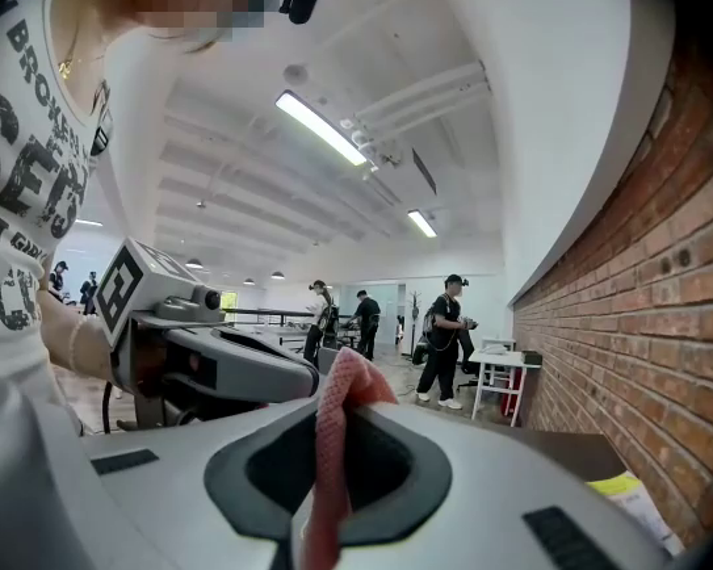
Q: depth of the point at column 250, row 177
I need it in centimetres. Round it. Don't use digits.
A: Three hundred four centimetres.
Q: How far away from the viewer does the point at column 289, row 200 sit in centimetres? Round it. Don't use digits.
A: Three hundred seventy-three centimetres.
Q: please estimate depth for the point at column 326, row 126
I need it in centimetres. Round it. Don't use digits.
A: One hundred sixty-seven centimetres.
